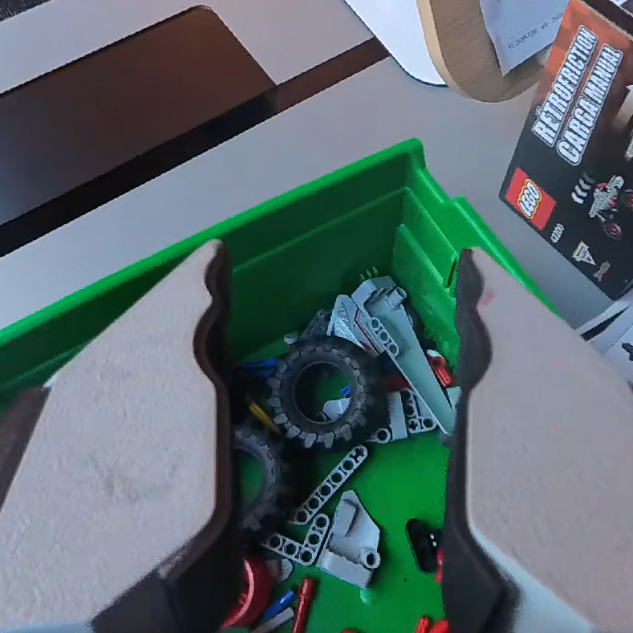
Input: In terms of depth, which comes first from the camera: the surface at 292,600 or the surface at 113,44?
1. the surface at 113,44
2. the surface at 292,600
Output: 2
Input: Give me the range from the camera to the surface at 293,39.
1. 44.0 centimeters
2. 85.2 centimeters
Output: 1
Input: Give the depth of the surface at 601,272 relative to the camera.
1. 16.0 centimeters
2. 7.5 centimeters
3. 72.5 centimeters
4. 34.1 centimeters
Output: 4
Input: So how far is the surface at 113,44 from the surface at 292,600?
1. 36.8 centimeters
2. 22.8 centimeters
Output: 1
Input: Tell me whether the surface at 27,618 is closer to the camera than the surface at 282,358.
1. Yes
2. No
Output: 1
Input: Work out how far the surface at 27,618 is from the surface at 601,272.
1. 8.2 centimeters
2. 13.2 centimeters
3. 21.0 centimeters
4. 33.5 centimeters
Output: 4
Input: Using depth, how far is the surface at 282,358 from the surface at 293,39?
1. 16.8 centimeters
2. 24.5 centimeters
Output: 2
